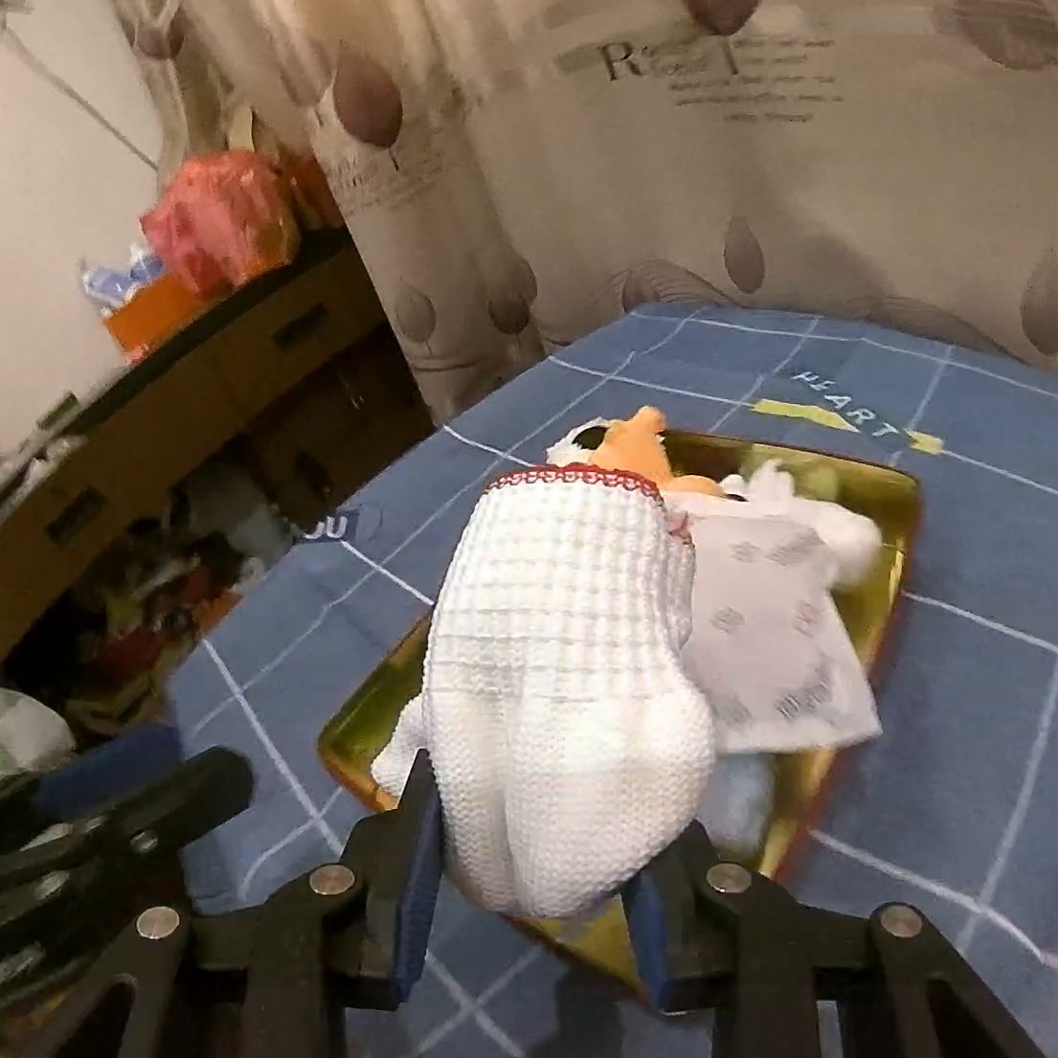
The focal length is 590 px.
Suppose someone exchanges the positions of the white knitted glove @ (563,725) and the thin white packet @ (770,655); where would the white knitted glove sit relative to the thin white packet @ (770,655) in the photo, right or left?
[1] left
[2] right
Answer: 2
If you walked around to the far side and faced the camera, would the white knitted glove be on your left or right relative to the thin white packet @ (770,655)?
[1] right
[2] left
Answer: 1
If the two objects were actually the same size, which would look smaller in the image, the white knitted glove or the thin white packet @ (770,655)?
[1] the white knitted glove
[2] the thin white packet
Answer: 2
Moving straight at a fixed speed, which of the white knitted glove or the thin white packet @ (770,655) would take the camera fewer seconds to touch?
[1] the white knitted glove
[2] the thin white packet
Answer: 1
